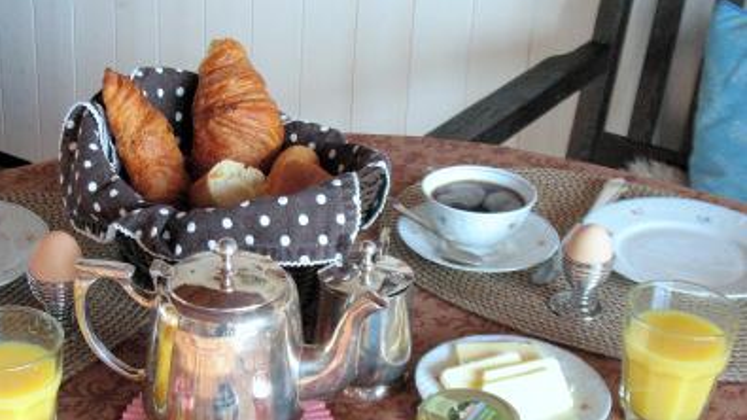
Distance between the silver teapot at (225, 352) and the cheese plate at (573, 373) please
Give it in meters.
Answer:
About 0.31 m.
Need depth of the cheese plate at (573, 373) from the camera. Give it in meters.
Answer:
About 1.35 m.
between the silver teapot and the coffee cup saucer at (494, 258) which is further from camera
Answer:
The coffee cup saucer.
Please tell me how long the coffee cup saucer at (494, 258) is. Give it in meters.
Answer:
About 0.14 m.
